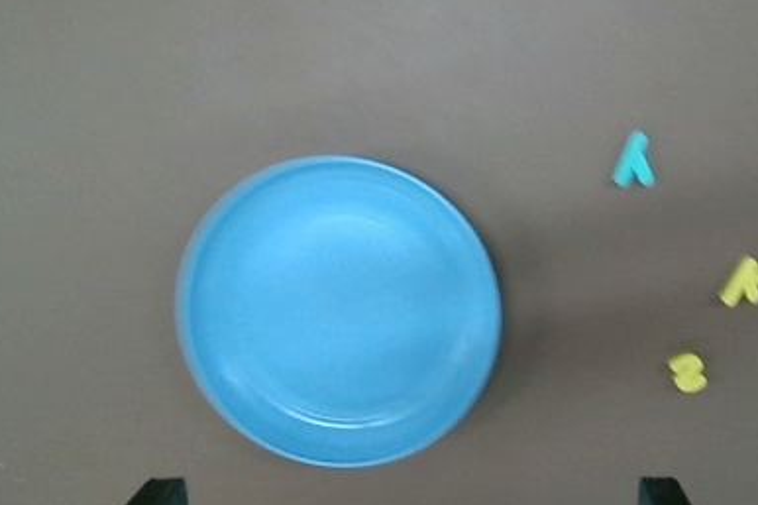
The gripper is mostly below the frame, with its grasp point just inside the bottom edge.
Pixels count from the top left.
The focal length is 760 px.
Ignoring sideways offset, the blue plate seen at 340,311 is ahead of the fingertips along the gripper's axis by 13 inches.
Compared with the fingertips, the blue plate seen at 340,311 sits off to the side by 3 inches to the left.
